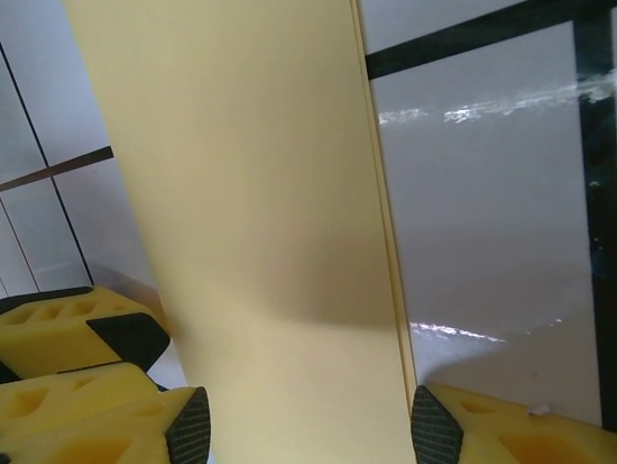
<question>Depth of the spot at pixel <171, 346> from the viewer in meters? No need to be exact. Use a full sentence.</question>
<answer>The spot at pixel <171, 346> has a depth from the camera of 0.17m.</answer>
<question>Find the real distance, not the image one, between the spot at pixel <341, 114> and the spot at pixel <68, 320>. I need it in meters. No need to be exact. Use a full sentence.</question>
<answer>Measured point to point, the spot at pixel <341, 114> and the spot at pixel <68, 320> are 0.12m apart.</answer>
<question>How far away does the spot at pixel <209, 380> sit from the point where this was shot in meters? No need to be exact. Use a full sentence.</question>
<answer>Seen from the camera, the spot at pixel <209, 380> lies at a depth of 0.15m.</answer>
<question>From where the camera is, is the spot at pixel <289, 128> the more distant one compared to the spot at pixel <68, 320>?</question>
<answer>No.</answer>
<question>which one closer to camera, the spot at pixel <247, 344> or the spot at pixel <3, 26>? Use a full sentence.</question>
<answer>Measured from the camera, the closer of the spot at pixel <247, 344> and the spot at pixel <3, 26> is the spot at pixel <247, 344>.</answer>
